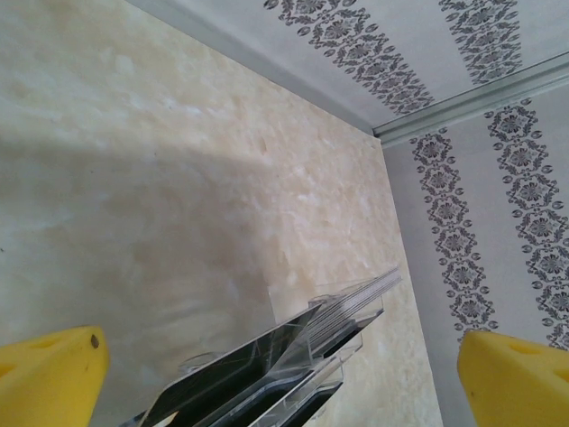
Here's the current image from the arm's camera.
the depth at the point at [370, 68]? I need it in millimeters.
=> Its depth is about 490 millimeters.
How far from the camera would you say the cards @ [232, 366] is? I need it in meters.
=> I'd estimate 0.131 meters.
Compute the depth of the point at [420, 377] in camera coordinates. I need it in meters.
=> 0.543 meters or so.
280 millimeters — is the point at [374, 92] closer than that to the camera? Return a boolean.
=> false
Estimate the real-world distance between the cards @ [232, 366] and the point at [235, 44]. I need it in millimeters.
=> Approximately 322 millimeters.
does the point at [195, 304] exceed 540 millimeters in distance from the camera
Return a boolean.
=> false
